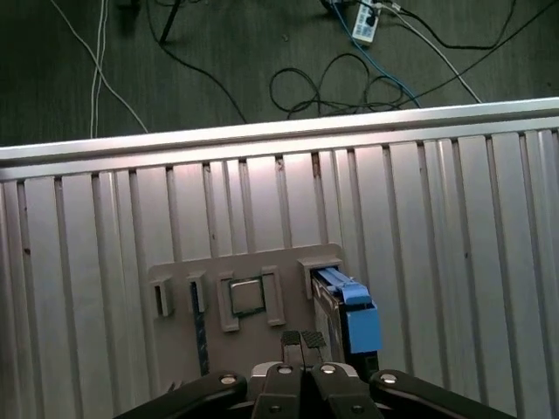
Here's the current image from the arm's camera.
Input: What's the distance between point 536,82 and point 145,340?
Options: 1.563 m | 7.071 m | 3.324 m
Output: 1.563 m
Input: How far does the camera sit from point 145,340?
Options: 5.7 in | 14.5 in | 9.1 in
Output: 14.5 in
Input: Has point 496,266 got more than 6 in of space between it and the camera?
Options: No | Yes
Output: Yes
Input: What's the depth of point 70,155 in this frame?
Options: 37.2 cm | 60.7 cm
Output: 37.2 cm
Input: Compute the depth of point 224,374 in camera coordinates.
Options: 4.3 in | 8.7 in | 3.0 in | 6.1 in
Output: 4.3 in
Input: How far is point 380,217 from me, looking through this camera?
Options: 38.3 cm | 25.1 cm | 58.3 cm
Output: 38.3 cm
